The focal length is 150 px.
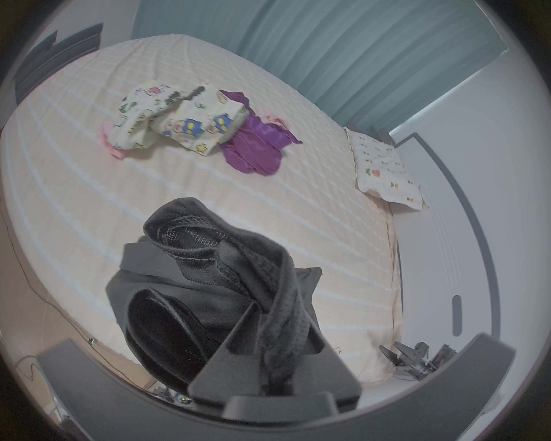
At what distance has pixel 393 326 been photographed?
16.69 inches

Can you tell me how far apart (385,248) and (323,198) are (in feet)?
1.44

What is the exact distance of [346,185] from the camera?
592 millimetres

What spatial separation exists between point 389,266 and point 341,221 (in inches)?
14.72

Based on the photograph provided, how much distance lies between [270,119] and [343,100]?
116.3 centimetres

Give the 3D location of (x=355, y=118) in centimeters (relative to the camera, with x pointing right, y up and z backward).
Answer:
(80.1, 100.6, -117.4)

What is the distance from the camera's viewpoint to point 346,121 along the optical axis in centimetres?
123.4

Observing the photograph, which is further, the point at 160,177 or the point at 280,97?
the point at 280,97

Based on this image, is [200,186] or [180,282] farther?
[200,186]

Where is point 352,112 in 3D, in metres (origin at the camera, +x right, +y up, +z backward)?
(0.755, 1.036, -1.140)

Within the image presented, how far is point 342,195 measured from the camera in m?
0.54

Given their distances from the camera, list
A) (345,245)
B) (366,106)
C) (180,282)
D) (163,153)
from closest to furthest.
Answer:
1. (180,282)
2. (163,153)
3. (345,245)
4. (366,106)

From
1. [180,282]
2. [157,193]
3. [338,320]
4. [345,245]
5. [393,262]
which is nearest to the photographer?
[180,282]

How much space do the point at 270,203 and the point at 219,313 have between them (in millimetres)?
243

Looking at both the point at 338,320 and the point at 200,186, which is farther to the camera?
the point at 338,320

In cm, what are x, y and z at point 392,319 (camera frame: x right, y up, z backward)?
(48.3, -40.7, -43.9)

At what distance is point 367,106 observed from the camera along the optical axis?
103.8 centimetres

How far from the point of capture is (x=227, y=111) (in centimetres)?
25.9

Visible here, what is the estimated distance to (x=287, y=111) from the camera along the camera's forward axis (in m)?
0.60

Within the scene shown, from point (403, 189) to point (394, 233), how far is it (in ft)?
0.78

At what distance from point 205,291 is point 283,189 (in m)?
0.29

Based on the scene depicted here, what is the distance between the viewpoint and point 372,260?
49.6cm

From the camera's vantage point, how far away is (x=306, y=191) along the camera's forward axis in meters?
0.43
